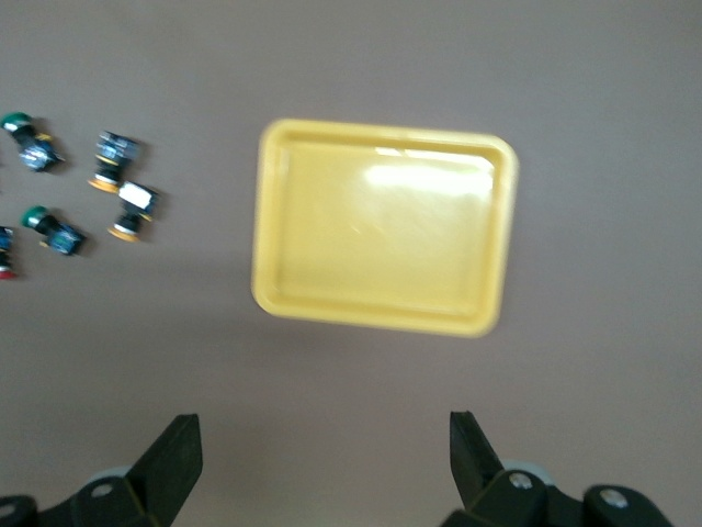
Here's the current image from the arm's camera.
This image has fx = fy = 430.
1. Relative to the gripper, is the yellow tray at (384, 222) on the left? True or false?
false
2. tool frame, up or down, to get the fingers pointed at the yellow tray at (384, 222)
In the gripper's frame, the vertical direction toward the yellow tray at (384, 222) is up.
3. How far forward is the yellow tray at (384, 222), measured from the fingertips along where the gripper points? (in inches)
The forward distance from the fingertips along the gripper's pointing direction to the yellow tray at (384, 222) is 17.2 in.
